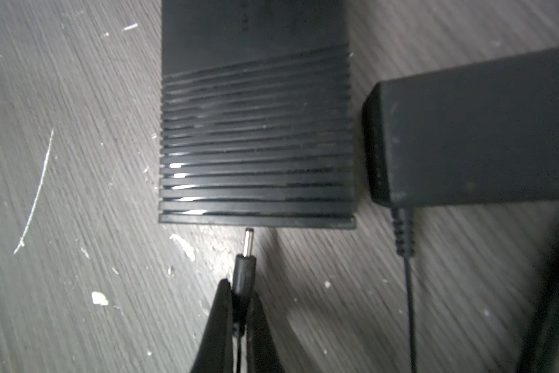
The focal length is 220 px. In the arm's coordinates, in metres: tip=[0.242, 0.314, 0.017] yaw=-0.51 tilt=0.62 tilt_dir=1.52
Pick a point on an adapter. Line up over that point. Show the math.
Adapter: at (481, 138)
Going straight down, the gripper lands at: (247, 302)
Offset right in the picture ≈ 0.070 m
Offset up in the picture ≈ 0.055 m
Picture right, in the arm's axes = (cos(yaw), sin(yaw)) = (cos(-0.51), sin(-0.51)) = (0.873, -0.488)
Picture up, in the arm's axes = (-sin(yaw), cos(yaw)) = (0.488, 0.873)
Move = offset right × picture right + offset up × picture up = 0.070 × (0.873, -0.488) + 0.055 × (0.488, 0.873) = (0.088, 0.014) m
Goal = tip + move = (0.242, 0.314) + (0.088, 0.014) = (0.330, 0.328) m
Length of the move = √(0.088² + 0.014²) = 0.089 m
Lined up before the move (within 0.02 m)? 0.089 ≥ 0.02, so no
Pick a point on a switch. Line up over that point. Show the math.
Switch: at (256, 128)
Going straight down, the gripper lands at: (247, 302)
Offset right in the picture ≈ 0.009 m
Offset up in the picture ≈ 0.064 m
Picture right, in the arm's axes = (cos(yaw), sin(yaw)) = (cos(-0.51), sin(-0.51)) = (0.873, -0.488)
Picture up, in the arm's axes = (-sin(yaw), cos(yaw)) = (0.488, 0.873)
Move = offset right × picture right + offset up × picture up = 0.009 × (0.873, -0.488) + 0.064 × (0.488, 0.873) = (0.039, 0.051) m
Goal = tip + move = (0.242, 0.314) + (0.039, 0.051) = (0.281, 0.365) m
Length of the move = √(0.039² + 0.051²) = 0.064 m
Lined up before the move (within 0.02 m)? 0.064 ≥ 0.02, so no
